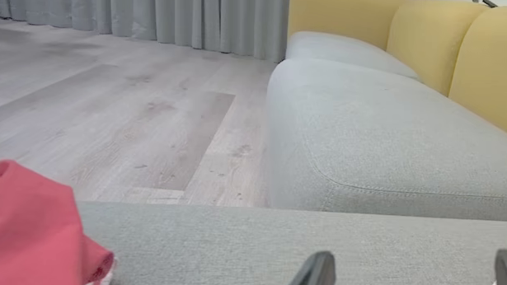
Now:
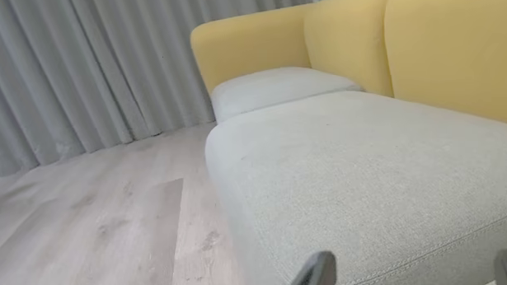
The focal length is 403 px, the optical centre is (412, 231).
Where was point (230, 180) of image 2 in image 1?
[290, 97]
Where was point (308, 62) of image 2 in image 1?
[385, 44]
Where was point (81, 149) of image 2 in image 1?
[153, 36]
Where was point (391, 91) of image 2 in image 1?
[446, 91]
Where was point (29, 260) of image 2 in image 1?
[78, 103]
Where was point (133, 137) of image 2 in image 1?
[203, 46]
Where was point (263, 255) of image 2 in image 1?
[300, 150]
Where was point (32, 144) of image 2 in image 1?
[113, 13]
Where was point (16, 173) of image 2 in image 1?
[88, 31]
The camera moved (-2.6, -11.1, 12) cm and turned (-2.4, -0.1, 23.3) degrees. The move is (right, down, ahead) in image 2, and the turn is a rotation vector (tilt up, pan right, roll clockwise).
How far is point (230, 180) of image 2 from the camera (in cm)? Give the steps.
In image 1: (290, 97)
Lens distortion: small
Without the rotation = (290, 97) rotated by (2.4, 0.1, -23.3) degrees = (242, 139)
Shift in y = 139 − 180 = -41 px
Pixels from centre = 139 − 231 = -92 px
Depth = (focal length × move down − pixels from centre × move ahead) ÷ shift = (403 × (-11.1) − (-92) × 12) ÷ (-41) = (-4473.3 − (-1104)) ÷ (-41) = -3369.3 ÷ (-41) = 82.2 cm
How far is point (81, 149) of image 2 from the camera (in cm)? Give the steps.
In image 1: (153, 36)
Lens distortion: too large to triangulate
Depth by eye ≈ 281.1 cm
